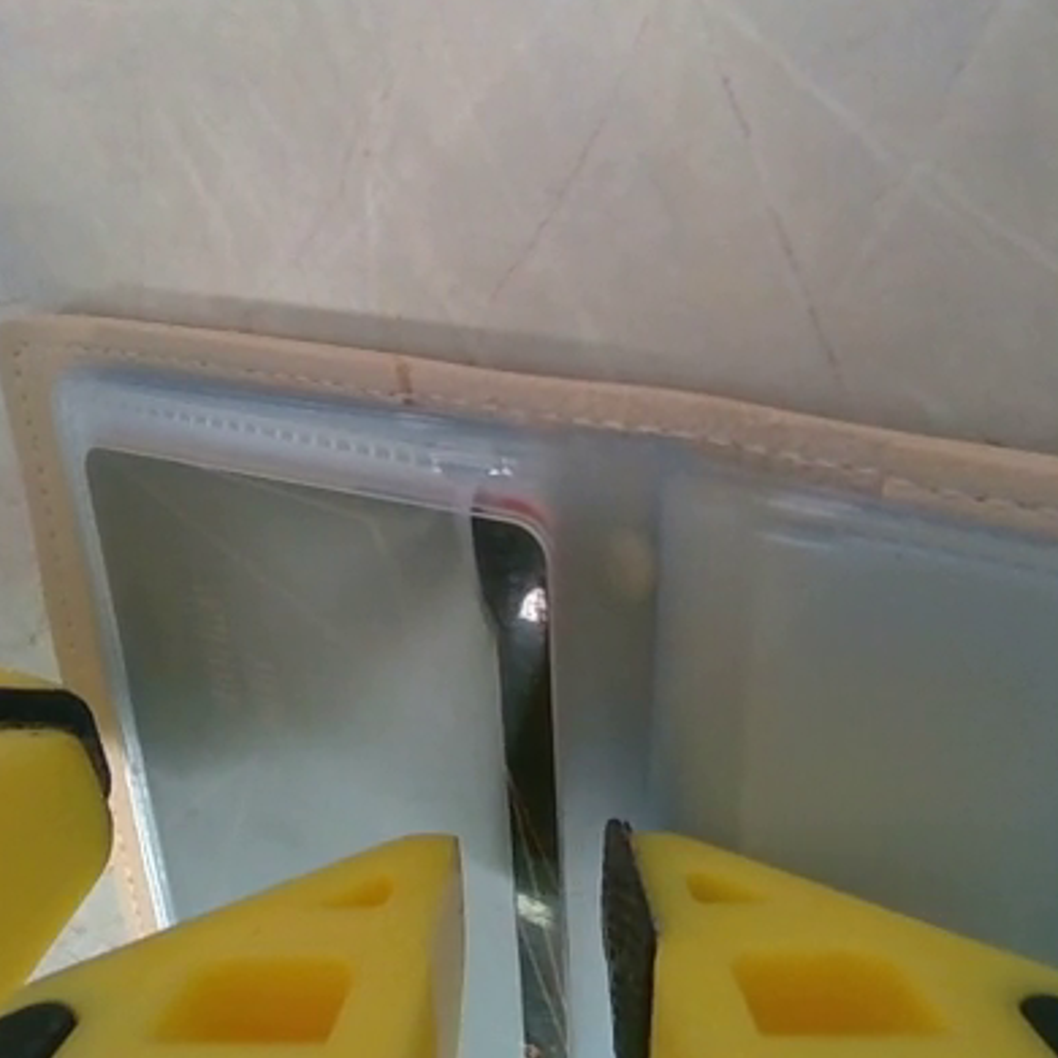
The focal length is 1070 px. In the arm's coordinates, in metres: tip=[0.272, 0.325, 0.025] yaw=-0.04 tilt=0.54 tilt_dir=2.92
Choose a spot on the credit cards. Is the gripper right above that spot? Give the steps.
Credit cards: at (524, 647)
Spot straight below the gripper: (601, 811)
Error right in the picture ≈ -0.008 m
Error up in the picture ≈ 0.016 m
Picture right, in the arm's axes = (cos(yaw), sin(yaw)) = (cos(-0.04), sin(-0.04)) = (0.999, -0.040)
Picture up, in the arm's axes = (-sin(yaw), cos(yaw)) = (0.040, 0.999)
Move = error right × picture right + error up × picture up = -0.008 × (0.999, -0.040) + 0.016 × (0.040, 0.999) = (-0.007, 0.016) m
New position = tip + move = (0.272, 0.325) + (-0.007, 0.016) = (0.265, 0.341) m
Distance to move = √((-0.007)² + 0.016²) = 0.017 m
Lined up (within 0.02 m)? 0.017 < 0.02, so yes
